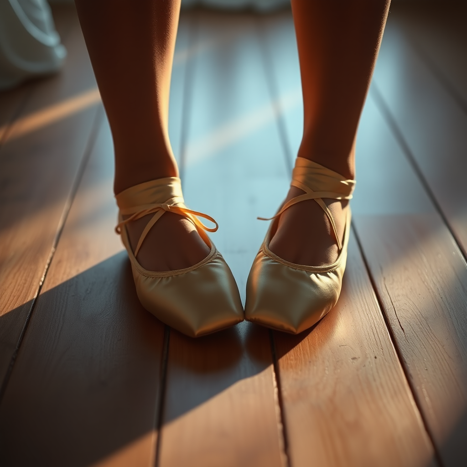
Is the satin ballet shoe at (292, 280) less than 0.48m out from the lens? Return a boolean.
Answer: False
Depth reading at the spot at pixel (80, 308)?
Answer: Roughly 0.758m from the viewpoint.
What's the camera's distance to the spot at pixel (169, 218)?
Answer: Looks like 0.773m.
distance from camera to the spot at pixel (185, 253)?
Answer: 0.756m.
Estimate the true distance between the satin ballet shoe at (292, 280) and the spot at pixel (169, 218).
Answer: roughly 0.133m
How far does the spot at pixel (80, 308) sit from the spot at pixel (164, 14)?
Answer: Best guess: 0.276m.
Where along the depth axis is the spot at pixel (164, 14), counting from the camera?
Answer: Estimated at 0.723m.
